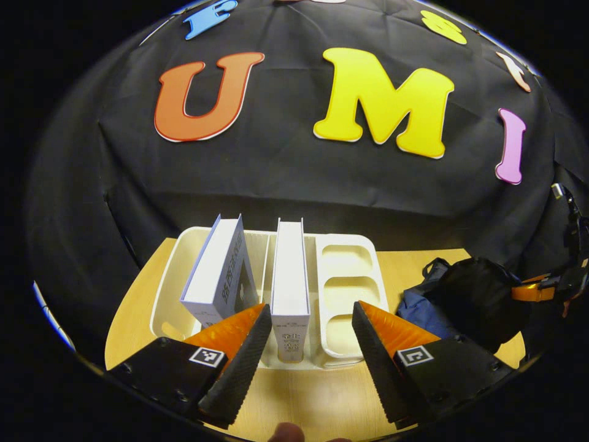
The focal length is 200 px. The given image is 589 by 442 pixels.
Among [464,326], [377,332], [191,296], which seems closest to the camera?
[377,332]

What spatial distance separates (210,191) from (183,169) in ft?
0.347

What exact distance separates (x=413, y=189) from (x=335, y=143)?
0.813ft

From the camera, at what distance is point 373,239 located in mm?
532

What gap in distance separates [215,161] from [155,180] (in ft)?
0.720

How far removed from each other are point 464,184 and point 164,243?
0.950m

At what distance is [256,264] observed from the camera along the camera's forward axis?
360mm

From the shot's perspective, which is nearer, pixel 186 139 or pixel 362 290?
pixel 362 290

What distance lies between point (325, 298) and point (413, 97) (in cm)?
52.5

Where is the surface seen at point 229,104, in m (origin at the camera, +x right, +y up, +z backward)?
(-0.157, 0.298, -0.351)

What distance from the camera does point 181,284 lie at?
30.6 cm

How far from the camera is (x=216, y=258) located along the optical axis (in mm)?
170

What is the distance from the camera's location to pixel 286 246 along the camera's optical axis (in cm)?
20.2

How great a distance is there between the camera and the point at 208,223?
525mm

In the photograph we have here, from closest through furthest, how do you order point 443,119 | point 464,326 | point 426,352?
point 426,352 < point 464,326 < point 443,119

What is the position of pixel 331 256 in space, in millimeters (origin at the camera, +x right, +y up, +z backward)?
(59, -66, -304)

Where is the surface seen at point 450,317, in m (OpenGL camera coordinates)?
(0.334, -0.243, -0.271)

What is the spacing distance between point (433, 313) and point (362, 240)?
0.861 feet

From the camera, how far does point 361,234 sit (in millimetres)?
524

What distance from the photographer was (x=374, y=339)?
83 mm

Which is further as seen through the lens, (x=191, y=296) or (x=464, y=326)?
(x=464, y=326)

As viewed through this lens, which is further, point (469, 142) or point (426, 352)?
point (469, 142)

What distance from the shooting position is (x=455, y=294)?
0.916ft
